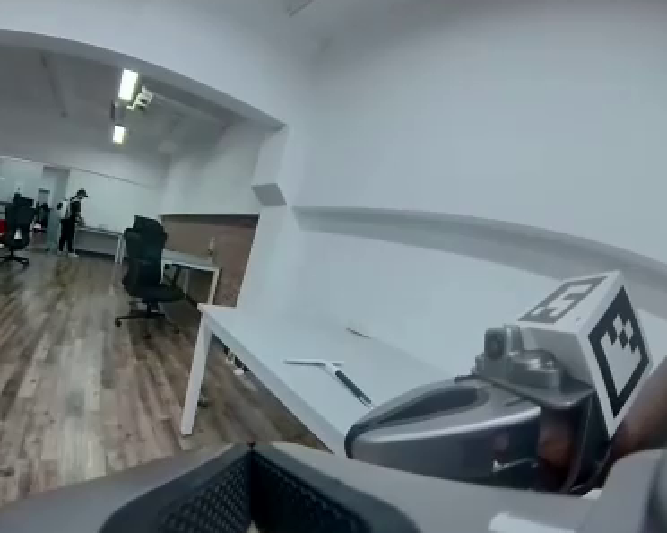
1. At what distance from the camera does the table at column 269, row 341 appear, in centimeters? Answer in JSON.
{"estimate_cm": 95}
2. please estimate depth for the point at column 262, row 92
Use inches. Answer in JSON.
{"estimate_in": 79}
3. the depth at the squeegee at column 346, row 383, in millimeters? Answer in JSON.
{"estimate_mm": 753}
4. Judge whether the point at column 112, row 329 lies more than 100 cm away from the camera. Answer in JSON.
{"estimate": true}
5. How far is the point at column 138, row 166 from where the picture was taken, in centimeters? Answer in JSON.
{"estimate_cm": 490}
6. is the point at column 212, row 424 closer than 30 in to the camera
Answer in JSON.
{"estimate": false}
